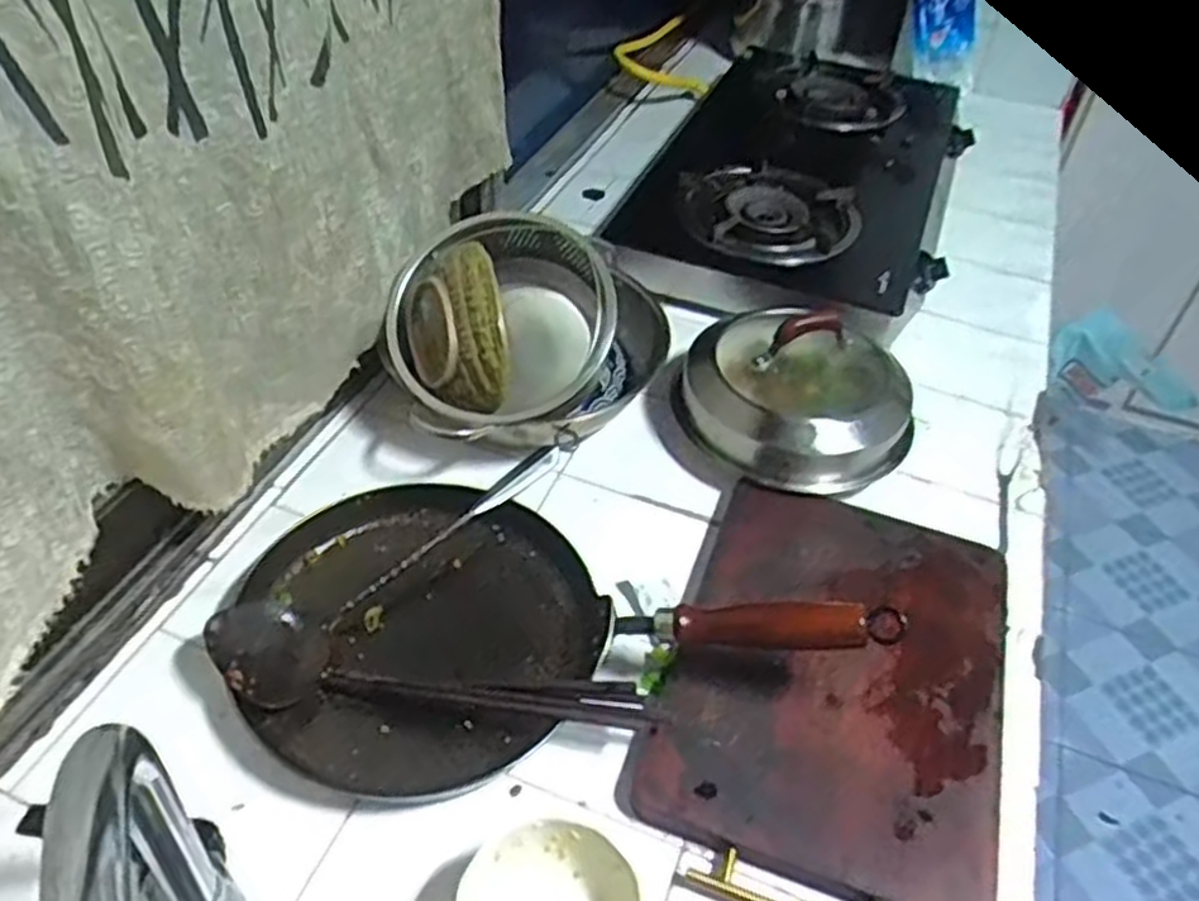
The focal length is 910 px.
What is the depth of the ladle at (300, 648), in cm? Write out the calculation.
Edges: (202, 637), (577, 443)
Physical size ≈ 35.6 cm
Size in pixels = √((577 − 202)² + (637 − 443)²) = 422 px
Depth = focal length × physical size / size in pixels = 910 × 35.6 / 422 = 76.8 cm
